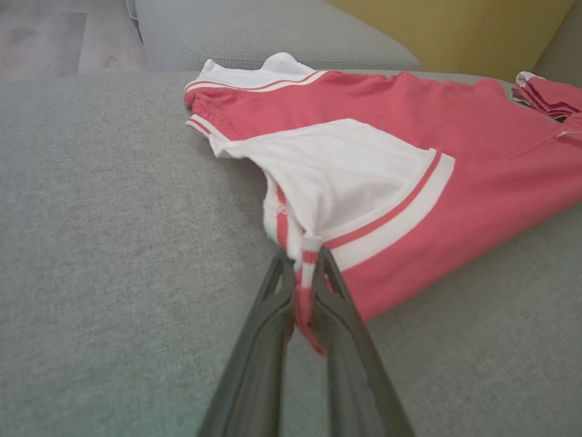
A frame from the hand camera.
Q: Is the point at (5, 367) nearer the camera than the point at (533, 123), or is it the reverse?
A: The point at (5, 367).
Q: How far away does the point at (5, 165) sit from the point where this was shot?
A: ~176 millimetres.
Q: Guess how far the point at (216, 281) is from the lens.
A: ~140 millimetres.
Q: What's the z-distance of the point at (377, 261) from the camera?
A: ~134 millimetres.
